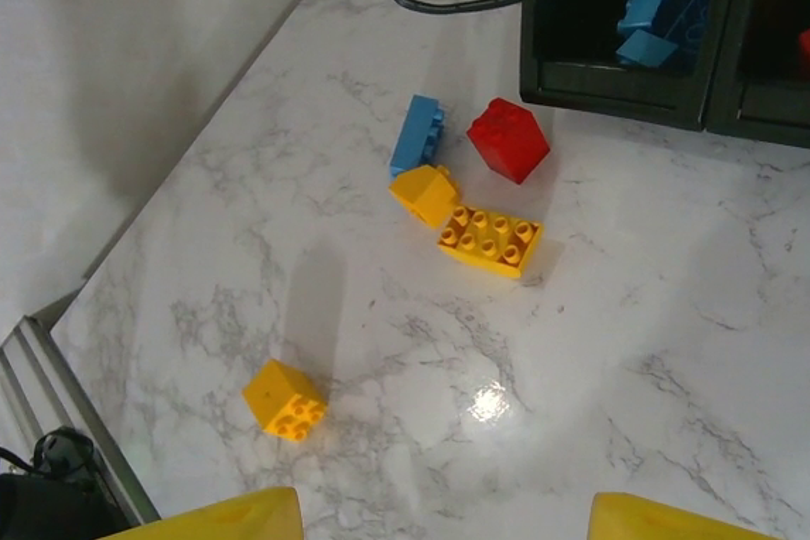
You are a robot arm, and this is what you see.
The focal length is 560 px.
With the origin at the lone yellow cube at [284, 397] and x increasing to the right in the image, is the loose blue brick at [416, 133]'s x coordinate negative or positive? Positive.
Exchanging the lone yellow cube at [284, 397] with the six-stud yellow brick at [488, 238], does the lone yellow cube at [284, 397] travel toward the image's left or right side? Right.
